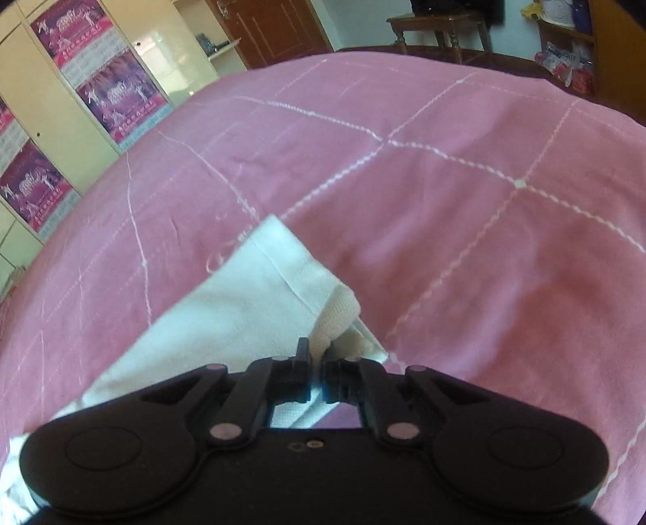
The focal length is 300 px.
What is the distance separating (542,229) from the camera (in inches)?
5.71

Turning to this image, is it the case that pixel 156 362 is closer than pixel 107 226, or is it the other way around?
pixel 156 362

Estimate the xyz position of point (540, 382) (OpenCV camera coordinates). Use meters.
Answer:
(0.103, 0.049, 0.105)

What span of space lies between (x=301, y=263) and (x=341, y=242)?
0.047 metres

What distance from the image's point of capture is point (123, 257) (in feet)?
1.113

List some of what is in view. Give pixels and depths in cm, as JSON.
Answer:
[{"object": "white stitched grid", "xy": [520, 183], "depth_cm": 17.0}, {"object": "pants", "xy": [263, 291], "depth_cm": 17.6}]

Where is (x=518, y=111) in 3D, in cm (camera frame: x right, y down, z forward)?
(19.6, -16.2, 21.2)

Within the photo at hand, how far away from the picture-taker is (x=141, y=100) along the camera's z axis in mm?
1279

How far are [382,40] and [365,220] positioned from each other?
2.381m

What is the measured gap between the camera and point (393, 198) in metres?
0.214

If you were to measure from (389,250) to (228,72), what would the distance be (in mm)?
2212

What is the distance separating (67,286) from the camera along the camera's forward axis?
398 mm

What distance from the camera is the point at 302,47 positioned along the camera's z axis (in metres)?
1.966

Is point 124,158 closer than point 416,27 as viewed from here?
Yes

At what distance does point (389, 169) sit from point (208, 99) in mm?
720

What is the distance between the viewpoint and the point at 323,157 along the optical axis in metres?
0.284

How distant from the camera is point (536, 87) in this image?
22.5 cm

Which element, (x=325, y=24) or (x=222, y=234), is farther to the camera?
(x=325, y=24)
